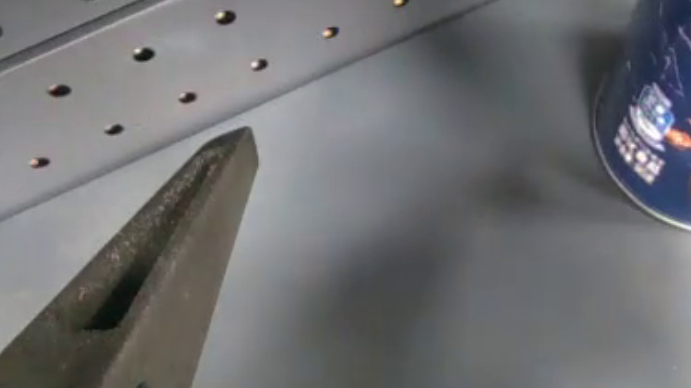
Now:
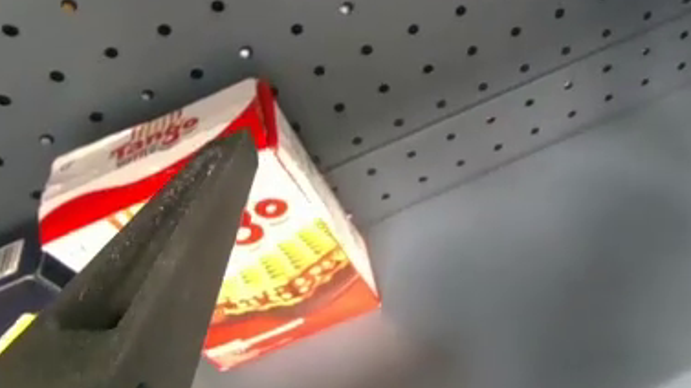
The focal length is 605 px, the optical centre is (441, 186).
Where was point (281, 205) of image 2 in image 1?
out of view
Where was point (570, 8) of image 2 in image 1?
out of view
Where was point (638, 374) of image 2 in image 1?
out of view
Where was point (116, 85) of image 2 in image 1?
out of view
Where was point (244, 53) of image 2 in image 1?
out of view
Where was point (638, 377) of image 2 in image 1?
out of view
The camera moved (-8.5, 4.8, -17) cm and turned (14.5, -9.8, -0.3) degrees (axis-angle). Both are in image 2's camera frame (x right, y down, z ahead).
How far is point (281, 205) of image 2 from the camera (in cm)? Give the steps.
Match in image 1: out of view, so can't triangulate
Depth ~ 28.6 cm
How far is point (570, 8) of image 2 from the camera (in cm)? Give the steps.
Match in image 1: out of view, so can't triangulate
Depth ~ 34.6 cm
